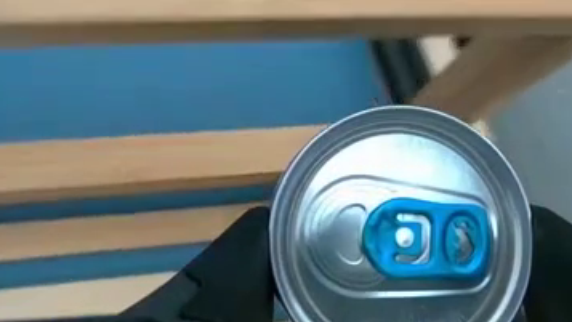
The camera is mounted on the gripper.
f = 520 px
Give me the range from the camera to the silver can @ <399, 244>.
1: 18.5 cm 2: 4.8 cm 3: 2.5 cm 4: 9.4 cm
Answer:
4: 9.4 cm
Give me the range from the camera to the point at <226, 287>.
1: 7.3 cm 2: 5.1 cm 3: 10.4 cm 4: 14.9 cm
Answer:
1: 7.3 cm
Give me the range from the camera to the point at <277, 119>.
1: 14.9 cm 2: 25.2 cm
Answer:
2: 25.2 cm
